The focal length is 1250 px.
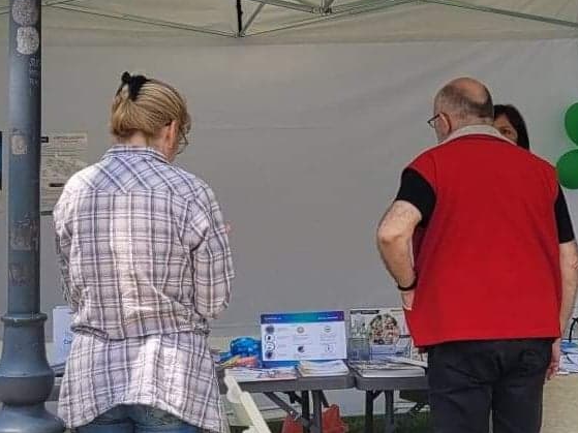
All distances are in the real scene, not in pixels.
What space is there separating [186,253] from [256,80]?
144 inches

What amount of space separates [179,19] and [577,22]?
2.05 meters

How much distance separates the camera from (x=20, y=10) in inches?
109

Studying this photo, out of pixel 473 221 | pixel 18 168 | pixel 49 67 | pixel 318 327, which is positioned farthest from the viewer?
pixel 49 67

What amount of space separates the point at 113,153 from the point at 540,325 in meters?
1.21

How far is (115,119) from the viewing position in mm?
2937

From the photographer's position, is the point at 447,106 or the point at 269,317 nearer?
the point at 447,106

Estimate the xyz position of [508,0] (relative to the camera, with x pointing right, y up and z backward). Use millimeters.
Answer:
(1130, 1113, -6363)

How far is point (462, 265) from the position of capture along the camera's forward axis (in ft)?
10.7

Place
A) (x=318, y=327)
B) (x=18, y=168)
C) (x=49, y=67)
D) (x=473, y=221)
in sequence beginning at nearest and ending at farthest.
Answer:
(x=18, y=168) → (x=473, y=221) → (x=318, y=327) → (x=49, y=67)

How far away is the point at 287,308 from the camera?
21.6ft

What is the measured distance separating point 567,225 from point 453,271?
40cm

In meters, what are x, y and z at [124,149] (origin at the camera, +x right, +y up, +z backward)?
(-0.38, 0.16, -2.91)

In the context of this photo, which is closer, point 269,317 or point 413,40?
point 269,317

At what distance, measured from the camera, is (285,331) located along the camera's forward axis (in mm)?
4127

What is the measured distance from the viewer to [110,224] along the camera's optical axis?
2.82 metres

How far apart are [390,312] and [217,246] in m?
1.99

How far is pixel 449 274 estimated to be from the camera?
3.27m

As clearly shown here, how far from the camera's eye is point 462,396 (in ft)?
10.9

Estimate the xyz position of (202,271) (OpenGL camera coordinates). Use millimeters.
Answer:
(-198, -124, -2867)

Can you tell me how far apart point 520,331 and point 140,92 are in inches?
46.1

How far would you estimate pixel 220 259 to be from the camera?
2892 millimetres

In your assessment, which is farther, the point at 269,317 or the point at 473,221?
the point at 269,317
